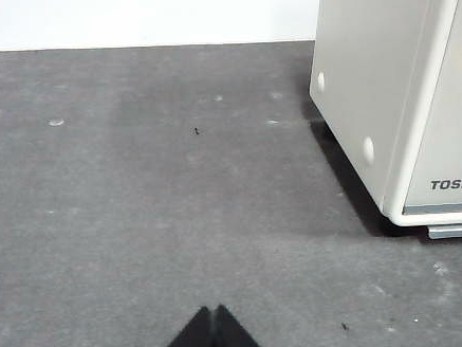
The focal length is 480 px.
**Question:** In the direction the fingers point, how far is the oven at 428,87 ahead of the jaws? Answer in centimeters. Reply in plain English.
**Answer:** In the pointing direction, the distance still to close between the jaws and the oven at 428,87 is 15 cm.

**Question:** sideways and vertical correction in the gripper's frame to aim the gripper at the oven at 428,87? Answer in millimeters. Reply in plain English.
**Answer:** In the end effector's frame, pointing the fingers straight at the oven at 428,87 calls for a shift of 111 mm right and 40 mm up.

